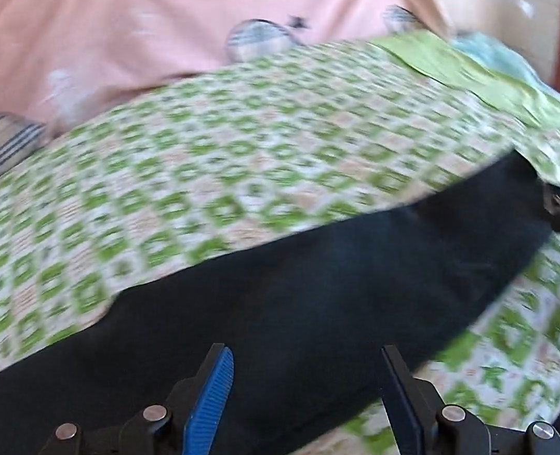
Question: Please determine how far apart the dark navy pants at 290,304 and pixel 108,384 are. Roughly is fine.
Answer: I'd say 15 cm.

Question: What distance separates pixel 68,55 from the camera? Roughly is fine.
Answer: Estimated at 39 cm.

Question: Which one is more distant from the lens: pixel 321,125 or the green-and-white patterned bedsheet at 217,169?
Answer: It would be pixel 321,125.

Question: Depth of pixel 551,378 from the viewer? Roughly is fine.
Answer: It's about 16 cm away.

